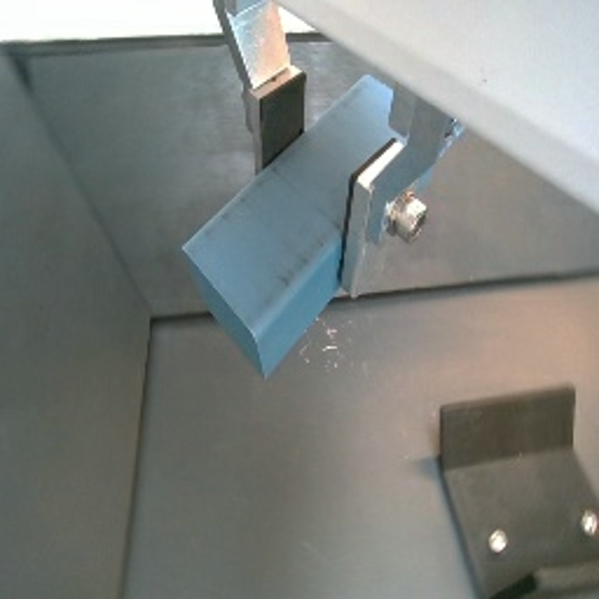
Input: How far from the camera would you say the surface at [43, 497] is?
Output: 23.1cm
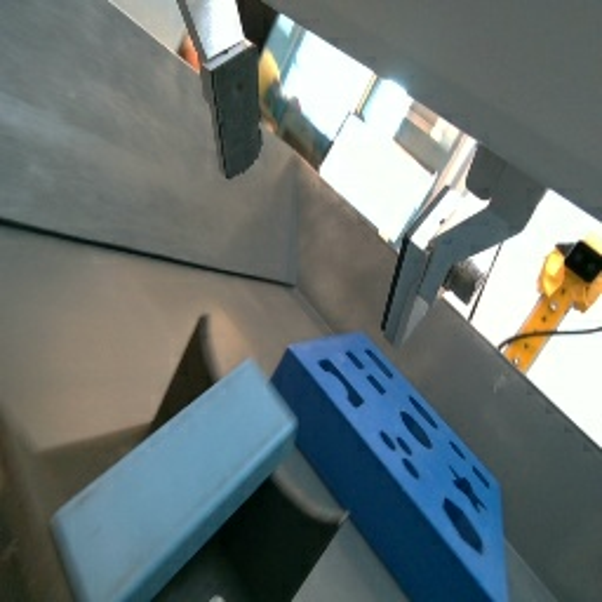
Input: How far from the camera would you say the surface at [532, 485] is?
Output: 49.1cm
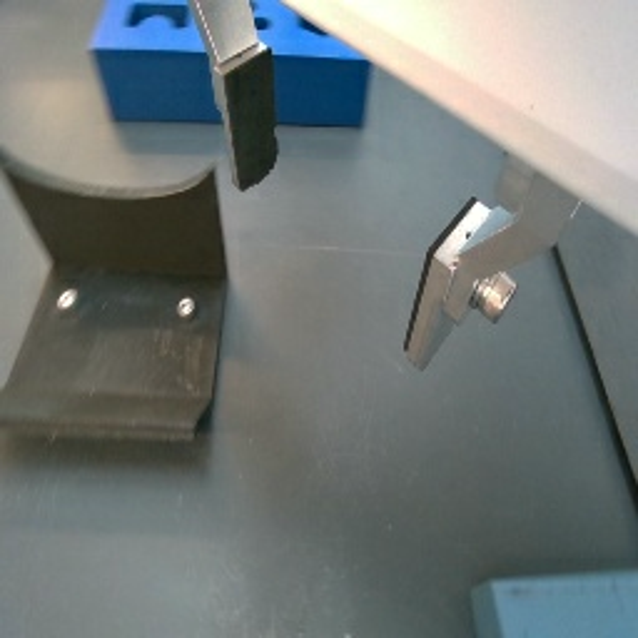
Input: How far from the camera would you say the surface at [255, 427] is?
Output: 23.0cm
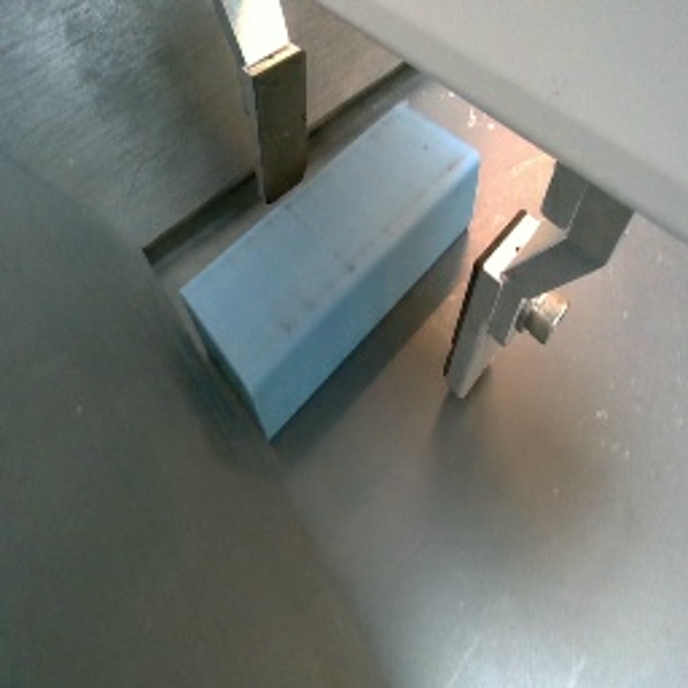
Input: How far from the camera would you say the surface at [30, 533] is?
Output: 6.9cm
